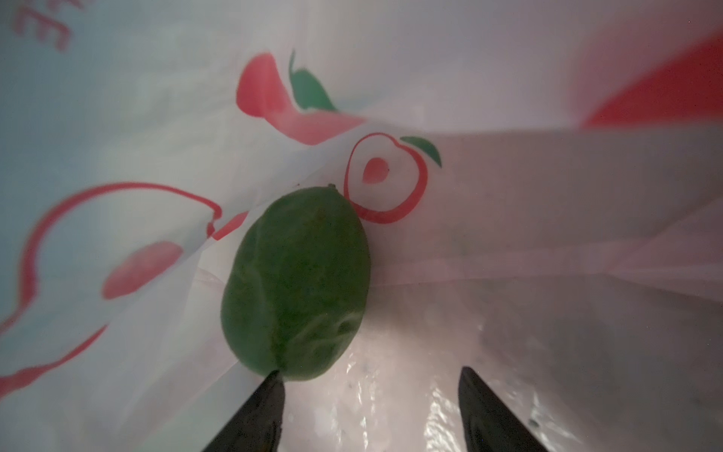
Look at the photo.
### Would a person carrying the green fruit at column 297, row 281 over to the plastic bag at column 548, row 188 have to move it toward the right or the left side of the photo?
right

### What's the vertical direction in the image for the gripper to approach the plastic bag at column 548, row 188?
up

### Tell me whether the plastic bag at column 548, row 188 needs to go down or up in the image to reach the green fruit at column 297, row 281.
down

